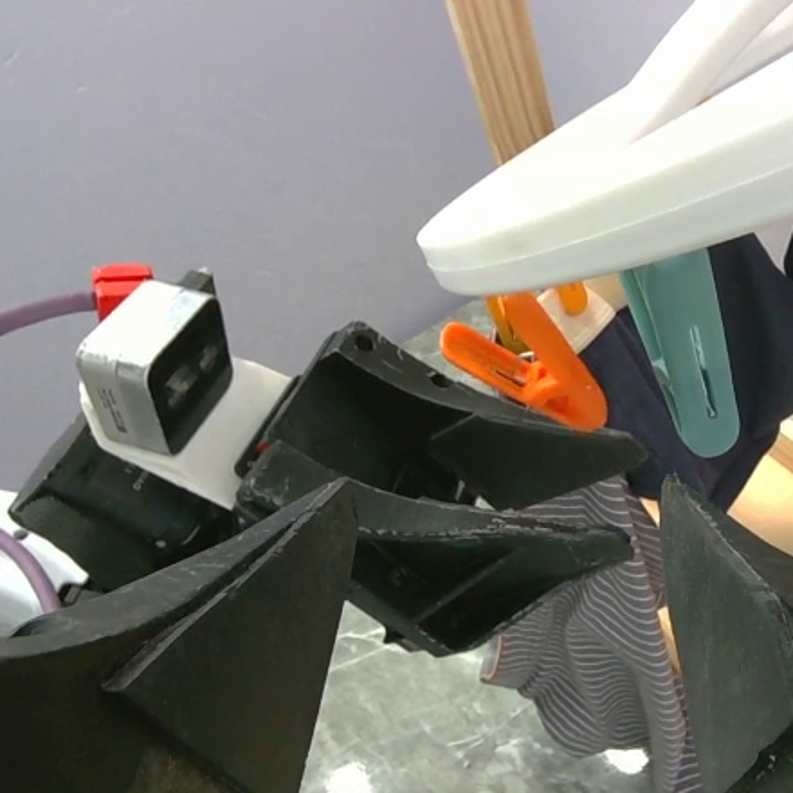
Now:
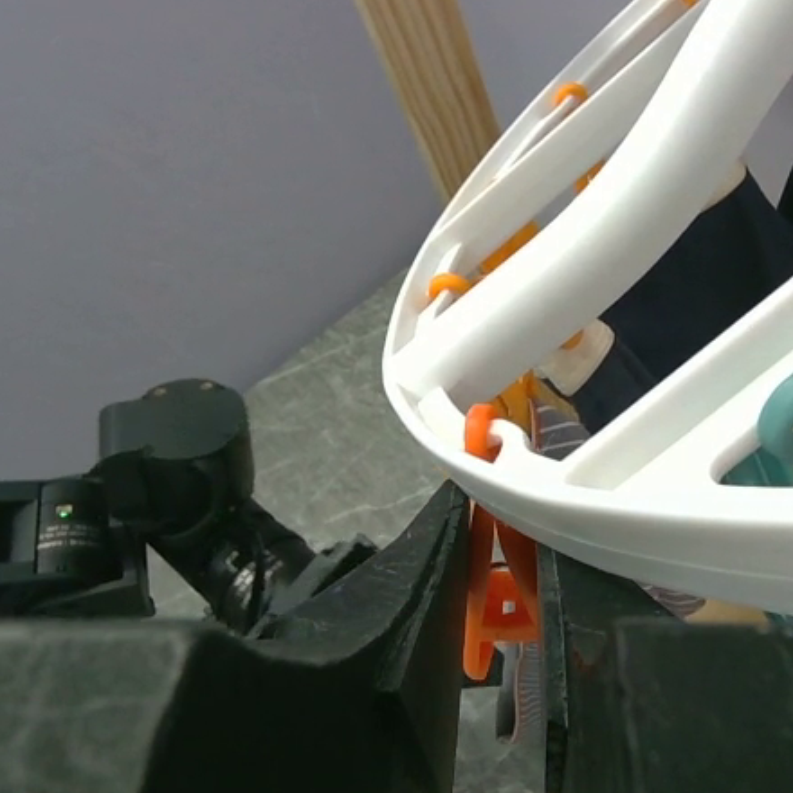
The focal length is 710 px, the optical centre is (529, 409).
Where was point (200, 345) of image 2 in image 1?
[288, 348]
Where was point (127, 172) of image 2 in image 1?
[251, 192]
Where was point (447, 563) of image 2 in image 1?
on the gripper
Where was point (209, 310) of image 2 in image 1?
[300, 318]
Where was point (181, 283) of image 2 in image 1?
[280, 292]
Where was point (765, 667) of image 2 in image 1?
on the gripper
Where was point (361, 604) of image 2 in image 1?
on the gripper
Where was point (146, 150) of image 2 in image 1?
[270, 176]
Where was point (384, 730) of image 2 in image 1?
on the gripper
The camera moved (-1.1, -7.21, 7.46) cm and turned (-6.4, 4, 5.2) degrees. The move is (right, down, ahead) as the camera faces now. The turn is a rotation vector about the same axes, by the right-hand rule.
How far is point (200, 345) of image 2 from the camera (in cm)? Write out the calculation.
Match in image 1: (288, 348)
Lens distortion: small
With the camera's turn undone = (288, 348) rotated by (6.4, -4, -5.2) degrees = (219, 290)
Disparity in y = 290 - 345 = -55 px
Pixels from centre = 290 - 409 = -119 px
Depth = (focal length · move down - pixels from centre · move ahead) / disparity = (710 · (-7.21) - (-119) · 7.46) / (-55) = (-5119.1 - (-887.74)) / (-55) = -4231.36 / (-55) = 76.9 cm
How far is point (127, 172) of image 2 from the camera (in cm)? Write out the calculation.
Match in image 1: (251, 192)
Lens distortion: small
With the camera's turn undone = (251, 192) rotated by (6.4, -4, -5.2) degrees = (155, 124)
Disparity in y = 124 - 172 = -48 px
Pixels from centre = 124 - 409 = -285 px
Depth = (focal length · move down - pixels from centre · move ahead) / disparity = (710 · (-7.21) - (-285) · 7.46) / (-48) = (-5119.1 - (-2126.1)) / (-48) = -2993 / (-48) = 62.4 cm
